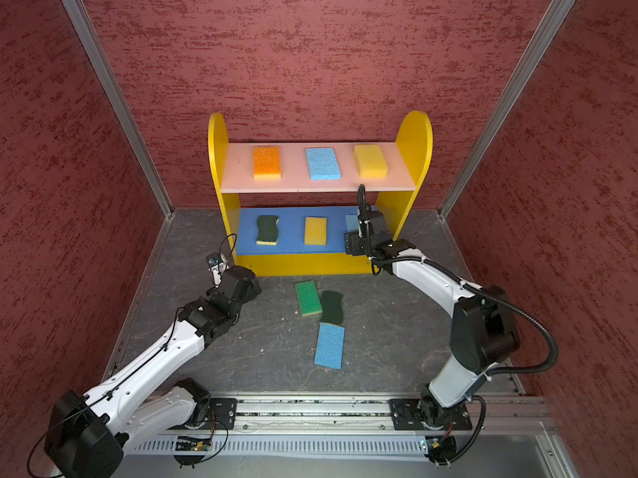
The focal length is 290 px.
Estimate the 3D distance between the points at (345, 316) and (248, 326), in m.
0.314
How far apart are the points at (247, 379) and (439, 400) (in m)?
0.491
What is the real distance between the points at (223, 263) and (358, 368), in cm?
49.8
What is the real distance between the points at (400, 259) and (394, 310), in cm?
41.0
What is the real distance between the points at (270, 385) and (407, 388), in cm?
38.4
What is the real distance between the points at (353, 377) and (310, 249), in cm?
39.6
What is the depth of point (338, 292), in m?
0.998
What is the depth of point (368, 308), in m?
0.957
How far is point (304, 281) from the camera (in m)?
1.004
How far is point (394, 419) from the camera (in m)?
0.751
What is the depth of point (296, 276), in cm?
103.0
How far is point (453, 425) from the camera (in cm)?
74.0
